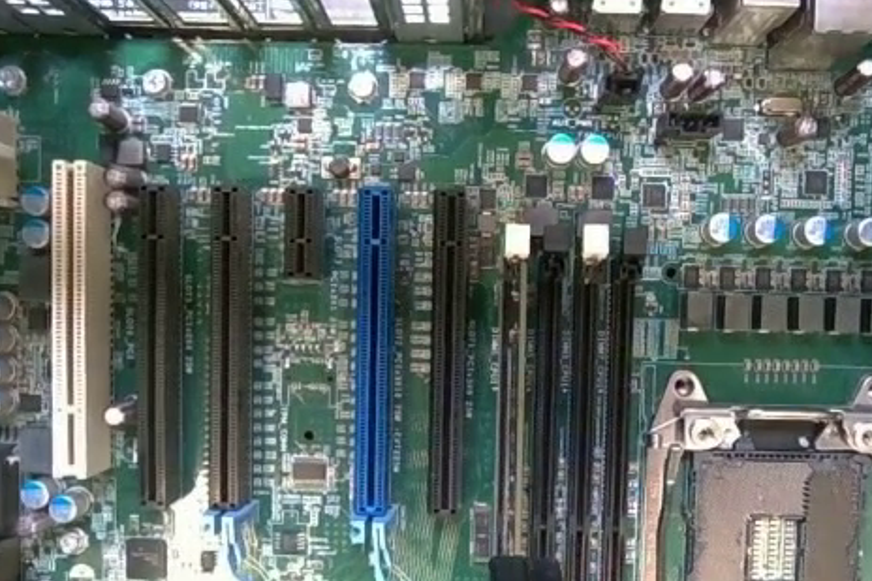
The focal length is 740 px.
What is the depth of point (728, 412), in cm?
21.0
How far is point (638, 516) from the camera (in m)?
0.214
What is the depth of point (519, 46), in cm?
20.9
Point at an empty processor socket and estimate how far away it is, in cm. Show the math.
Pixel: (780, 542)
Endpoints: (692, 544), (857, 554)
Size in pixels = √((857 − 692)² + (554 − 544)²) = 165 px
Actual size ≈ 4.9 cm
Depth = focal length × actual size ÷ size in pixels = 740 × 4.9 ÷ 165 = 22.0 cm
